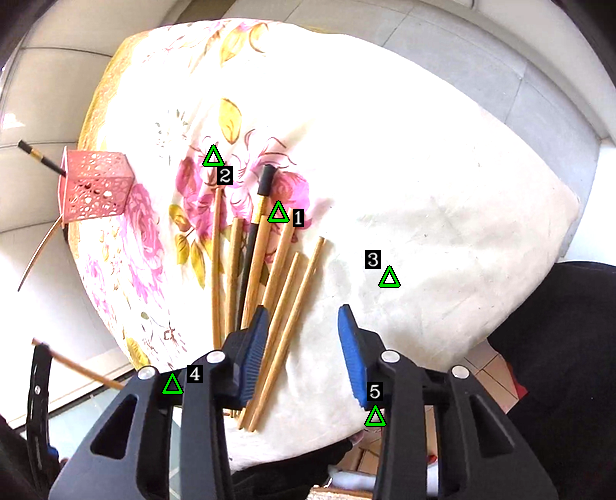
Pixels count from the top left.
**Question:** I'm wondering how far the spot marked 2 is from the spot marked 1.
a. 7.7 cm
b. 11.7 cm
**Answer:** a

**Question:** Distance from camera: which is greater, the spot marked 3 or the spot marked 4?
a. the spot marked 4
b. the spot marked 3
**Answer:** b

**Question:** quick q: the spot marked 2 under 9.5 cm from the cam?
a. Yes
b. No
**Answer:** b

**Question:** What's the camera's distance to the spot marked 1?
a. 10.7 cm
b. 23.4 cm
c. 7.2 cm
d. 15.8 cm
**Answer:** d

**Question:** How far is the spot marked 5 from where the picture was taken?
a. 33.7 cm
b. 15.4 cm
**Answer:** b

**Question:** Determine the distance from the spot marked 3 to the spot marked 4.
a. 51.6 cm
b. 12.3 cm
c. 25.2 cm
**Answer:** b

